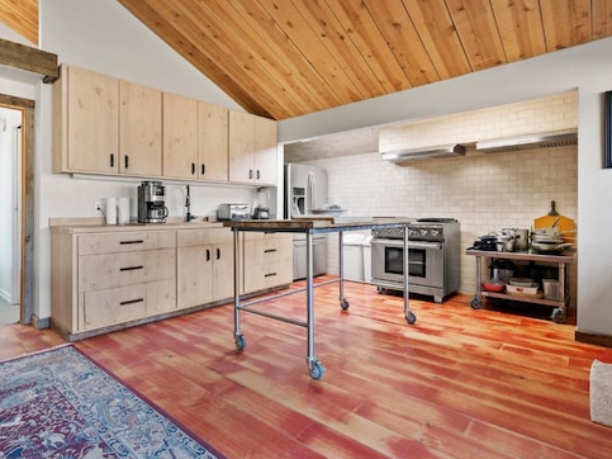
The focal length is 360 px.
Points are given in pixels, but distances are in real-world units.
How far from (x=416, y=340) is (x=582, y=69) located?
2.63 m

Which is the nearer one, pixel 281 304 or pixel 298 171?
pixel 281 304

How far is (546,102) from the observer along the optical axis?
4227 mm

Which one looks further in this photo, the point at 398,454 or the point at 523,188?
the point at 523,188

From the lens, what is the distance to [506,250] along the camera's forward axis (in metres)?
4.08

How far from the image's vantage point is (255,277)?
457 cm

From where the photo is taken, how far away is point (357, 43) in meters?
3.52

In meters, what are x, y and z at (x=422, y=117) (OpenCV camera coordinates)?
(1.25, -1.21, 3.91)

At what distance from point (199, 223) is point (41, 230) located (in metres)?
1.46

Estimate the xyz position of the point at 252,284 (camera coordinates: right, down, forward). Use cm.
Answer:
(-68, 70, 454)

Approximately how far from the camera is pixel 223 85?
15.7 ft

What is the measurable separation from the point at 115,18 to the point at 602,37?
4.62m

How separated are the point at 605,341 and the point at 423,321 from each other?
141 centimetres

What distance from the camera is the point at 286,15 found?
134 inches

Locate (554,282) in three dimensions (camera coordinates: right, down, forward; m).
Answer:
(2.58, 0.55, 3.78)

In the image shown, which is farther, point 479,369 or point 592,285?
point 592,285

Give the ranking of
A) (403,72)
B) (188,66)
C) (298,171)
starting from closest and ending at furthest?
1. (403,72)
2. (188,66)
3. (298,171)

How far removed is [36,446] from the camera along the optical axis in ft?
5.33

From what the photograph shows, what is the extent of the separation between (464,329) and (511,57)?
2509 mm

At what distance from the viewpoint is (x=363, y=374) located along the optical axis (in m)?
2.40

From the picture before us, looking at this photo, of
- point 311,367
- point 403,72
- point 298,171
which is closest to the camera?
point 311,367

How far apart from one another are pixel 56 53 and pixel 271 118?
8.64 ft

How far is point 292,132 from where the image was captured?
16.7ft
